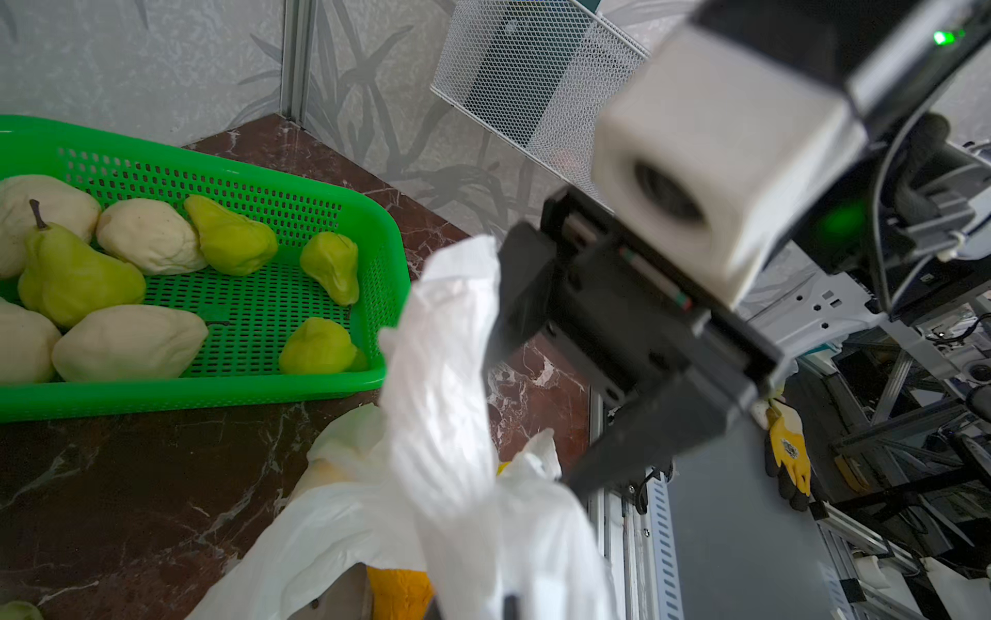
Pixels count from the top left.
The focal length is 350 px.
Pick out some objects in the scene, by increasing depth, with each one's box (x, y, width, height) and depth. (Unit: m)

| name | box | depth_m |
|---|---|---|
| beige pear | [52, 305, 157, 77] | 0.268 |
| beige pear | [96, 198, 111, 77] | 0.334 |
| green pear | [184, 195, 94, 81] | 0.370 |
| green plastic basket | [0, 116, 410, 306] | 0.389 |
| green pear | [300, 231, 59, 75] | 0.421 |
| white mesh basket | [431, 0, 217, 199] | 0.502 |
| yellow work glove | [765, 401, 47, 111] | 0.701 |

